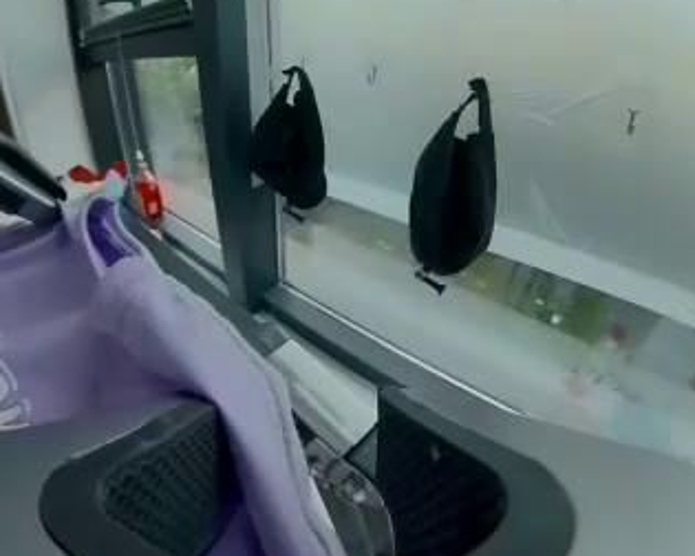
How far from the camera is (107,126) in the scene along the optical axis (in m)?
1.045

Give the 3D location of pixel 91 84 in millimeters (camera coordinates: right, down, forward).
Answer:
(-972, -720, 912)

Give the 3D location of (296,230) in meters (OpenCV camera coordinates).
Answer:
(-0.111, -0.104, 0.726)

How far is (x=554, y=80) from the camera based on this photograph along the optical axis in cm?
32.6

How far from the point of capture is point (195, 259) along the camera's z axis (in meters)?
0.966

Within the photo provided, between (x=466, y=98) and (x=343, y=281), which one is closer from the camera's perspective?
(x=466, y=98)

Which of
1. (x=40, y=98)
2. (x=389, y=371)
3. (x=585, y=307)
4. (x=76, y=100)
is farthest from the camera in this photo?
(x=76, y=100)

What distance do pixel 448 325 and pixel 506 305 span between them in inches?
4.72

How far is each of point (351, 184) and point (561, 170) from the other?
33.1cm

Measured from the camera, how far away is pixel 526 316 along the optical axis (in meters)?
0.519

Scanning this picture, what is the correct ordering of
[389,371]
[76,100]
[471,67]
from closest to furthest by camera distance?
[471,67] → [389,371] → [76,100]

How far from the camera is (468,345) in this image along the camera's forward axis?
61.4 cm

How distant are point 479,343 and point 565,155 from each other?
353 millimetres

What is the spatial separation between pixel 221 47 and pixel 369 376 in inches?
27.44

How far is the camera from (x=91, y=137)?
102.7cm

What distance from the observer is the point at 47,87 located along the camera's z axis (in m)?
0.805

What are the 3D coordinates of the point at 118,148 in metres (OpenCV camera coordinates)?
(-0.958, -0.523, 1.124)

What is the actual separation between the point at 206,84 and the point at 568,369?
80.3 cm

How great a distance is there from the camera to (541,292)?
483mm

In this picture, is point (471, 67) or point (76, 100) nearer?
point (471, 67)

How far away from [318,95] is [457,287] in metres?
0.404

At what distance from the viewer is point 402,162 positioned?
0.497 m

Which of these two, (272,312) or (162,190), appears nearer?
(272,312)
